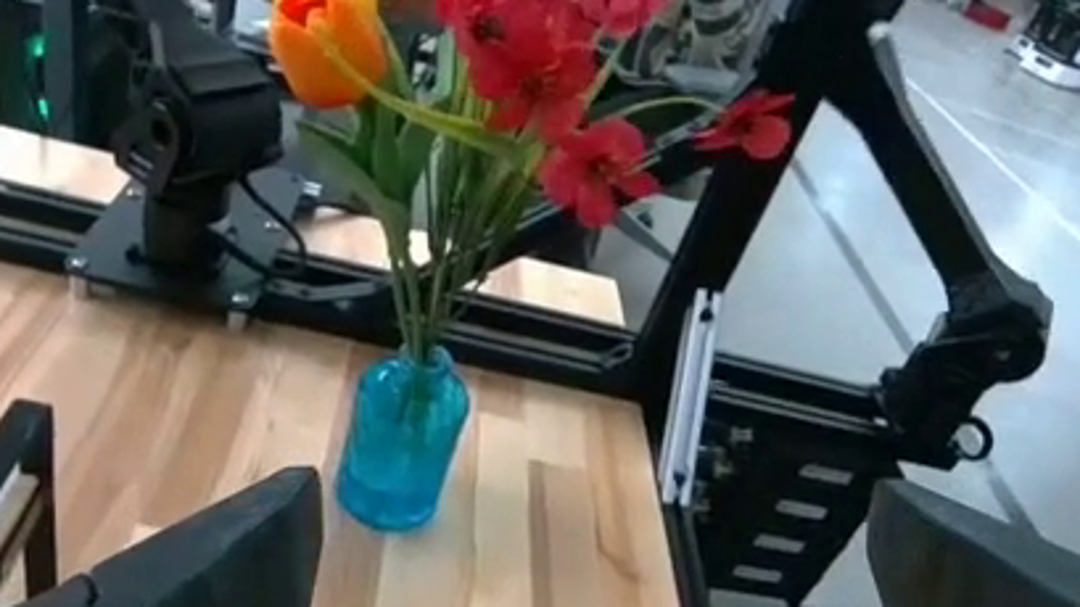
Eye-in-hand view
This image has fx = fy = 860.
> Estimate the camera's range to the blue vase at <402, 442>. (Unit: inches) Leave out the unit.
18.6
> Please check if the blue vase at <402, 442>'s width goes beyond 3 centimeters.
yes
